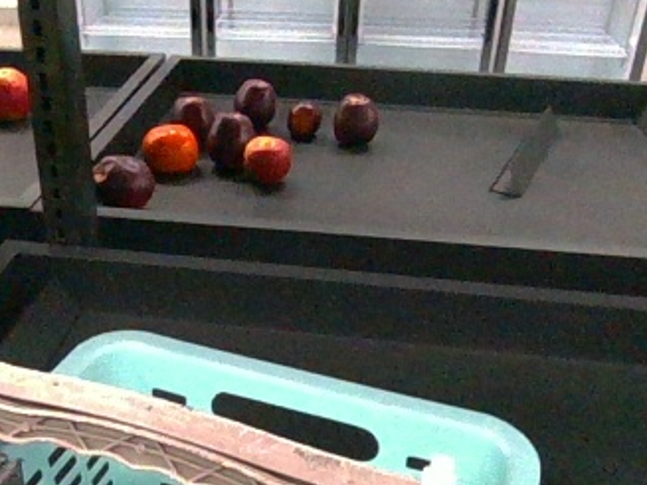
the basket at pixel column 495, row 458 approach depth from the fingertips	25.6 cm.
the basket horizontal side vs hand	Right.
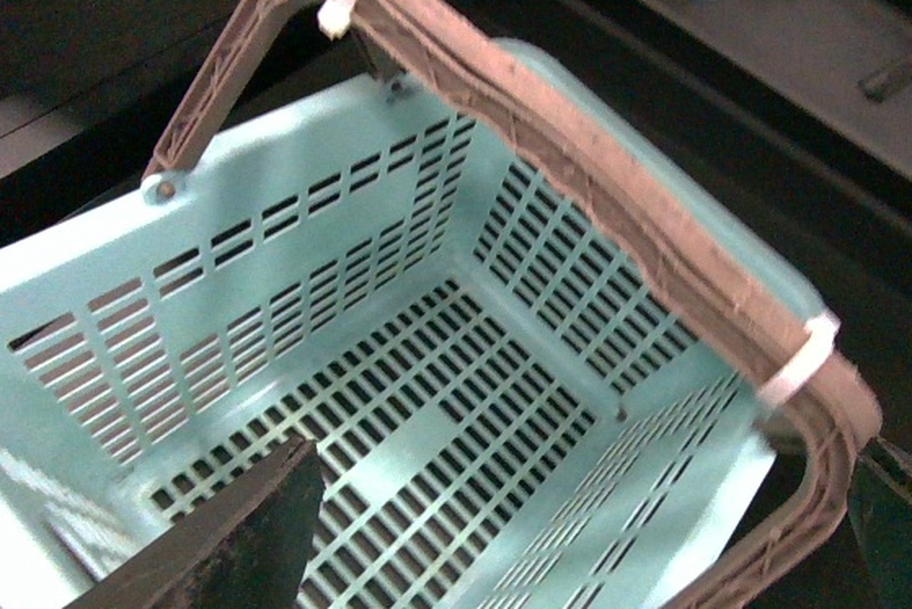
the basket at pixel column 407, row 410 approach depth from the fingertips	30.3 cm.
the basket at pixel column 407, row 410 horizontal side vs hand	Left.
